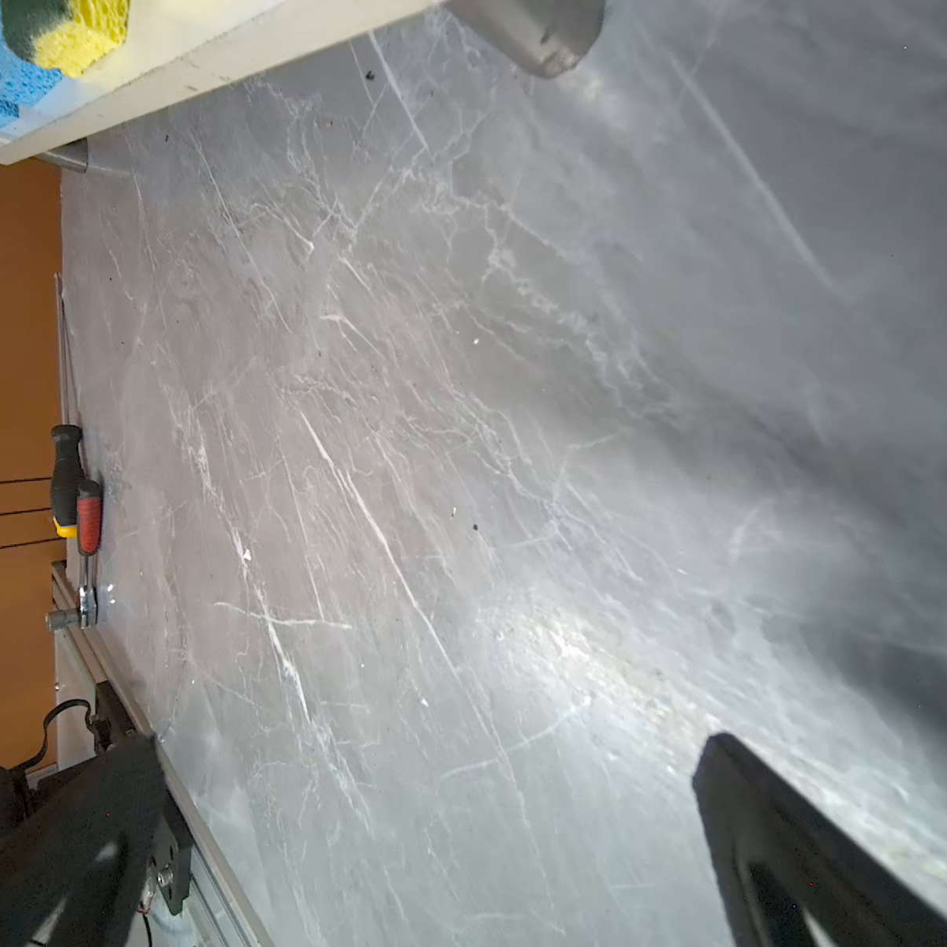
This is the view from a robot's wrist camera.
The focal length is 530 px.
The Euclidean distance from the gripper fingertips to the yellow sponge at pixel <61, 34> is 242 millimetres.
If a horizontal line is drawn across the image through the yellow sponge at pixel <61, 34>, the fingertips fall below it.
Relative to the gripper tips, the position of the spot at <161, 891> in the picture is lower.
